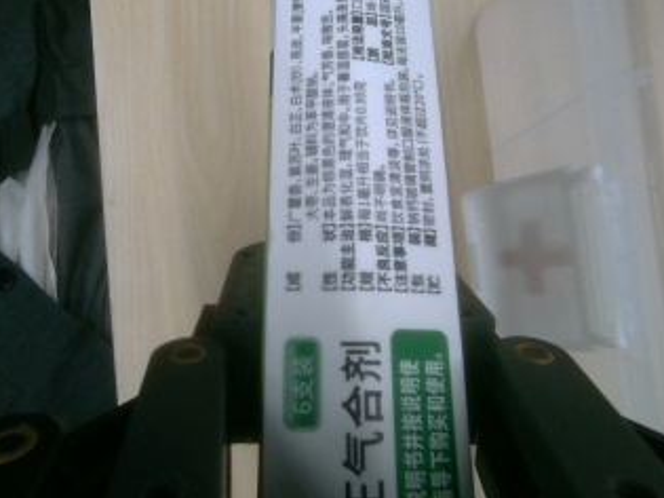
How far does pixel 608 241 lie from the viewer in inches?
6.51

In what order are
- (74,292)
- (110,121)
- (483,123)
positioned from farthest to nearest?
(74,292) > (483,123) > (110,121)

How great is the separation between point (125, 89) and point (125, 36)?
3.0cm

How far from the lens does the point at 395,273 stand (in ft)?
0.250

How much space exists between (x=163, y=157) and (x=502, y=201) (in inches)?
6.83

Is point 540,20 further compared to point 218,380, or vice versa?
point 540,20

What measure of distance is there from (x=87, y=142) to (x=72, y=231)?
0.067m

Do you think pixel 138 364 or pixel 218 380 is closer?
pixel 218 380

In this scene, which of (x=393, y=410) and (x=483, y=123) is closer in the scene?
(x=393, y=410)

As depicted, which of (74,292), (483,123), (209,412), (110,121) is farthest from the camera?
(74,292)

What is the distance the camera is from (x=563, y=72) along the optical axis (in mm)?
268

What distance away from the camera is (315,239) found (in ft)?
0.249

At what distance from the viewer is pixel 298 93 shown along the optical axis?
3.30 inches

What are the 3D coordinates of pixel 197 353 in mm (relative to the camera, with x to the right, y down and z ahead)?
(-22, 17, 73)

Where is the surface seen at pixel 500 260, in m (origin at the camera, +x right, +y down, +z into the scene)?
(0.070, 0.005, 0.200)

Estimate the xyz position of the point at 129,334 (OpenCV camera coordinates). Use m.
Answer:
(-0.111, 0.047, 0.242)

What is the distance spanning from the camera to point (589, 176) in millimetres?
166

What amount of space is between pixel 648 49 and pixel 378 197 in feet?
0.908

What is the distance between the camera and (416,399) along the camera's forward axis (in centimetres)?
7.1

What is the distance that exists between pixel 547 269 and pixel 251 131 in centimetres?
16.1

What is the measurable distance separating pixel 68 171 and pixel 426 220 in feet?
1.052

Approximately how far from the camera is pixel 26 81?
303 millimetres

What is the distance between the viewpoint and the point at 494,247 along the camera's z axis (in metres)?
0.202
